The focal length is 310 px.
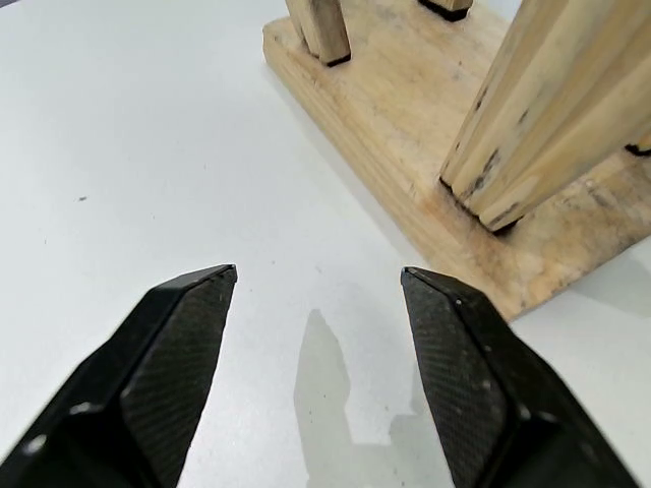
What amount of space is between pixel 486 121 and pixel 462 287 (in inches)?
3.00

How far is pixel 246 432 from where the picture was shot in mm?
126

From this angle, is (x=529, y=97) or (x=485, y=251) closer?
(x=529, y=97)

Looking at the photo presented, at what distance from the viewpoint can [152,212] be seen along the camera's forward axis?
178 mm

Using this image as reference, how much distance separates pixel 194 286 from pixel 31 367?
0.442 feet

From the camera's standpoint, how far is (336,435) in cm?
12.6

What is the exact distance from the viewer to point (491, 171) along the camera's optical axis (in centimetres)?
12.2

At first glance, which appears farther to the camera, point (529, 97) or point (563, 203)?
point (563, 203)

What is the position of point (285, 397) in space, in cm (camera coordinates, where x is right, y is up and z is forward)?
(-1.7, -5.9, 13.2)

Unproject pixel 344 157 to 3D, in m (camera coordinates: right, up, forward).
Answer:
(0.012, 0.065, 0.195)

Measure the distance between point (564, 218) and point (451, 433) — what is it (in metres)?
0.13

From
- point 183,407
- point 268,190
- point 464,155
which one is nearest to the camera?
point 183,407

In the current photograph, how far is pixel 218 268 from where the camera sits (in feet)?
0.31

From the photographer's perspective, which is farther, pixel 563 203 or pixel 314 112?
pixel 314 112

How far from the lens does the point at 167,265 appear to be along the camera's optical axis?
0.534 ft

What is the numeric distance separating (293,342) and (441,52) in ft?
0.69

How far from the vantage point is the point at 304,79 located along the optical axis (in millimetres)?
202

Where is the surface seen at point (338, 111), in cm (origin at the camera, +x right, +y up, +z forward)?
(0.8, 8.9, 18.5)

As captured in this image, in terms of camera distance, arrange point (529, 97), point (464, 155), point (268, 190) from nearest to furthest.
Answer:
point (529, 97) < point (464, 155) < point (268, 190)

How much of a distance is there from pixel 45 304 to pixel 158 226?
6.7 cm

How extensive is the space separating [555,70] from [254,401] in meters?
0.15

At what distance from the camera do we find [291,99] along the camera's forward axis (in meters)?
0.22

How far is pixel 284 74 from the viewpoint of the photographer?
22.3 cm
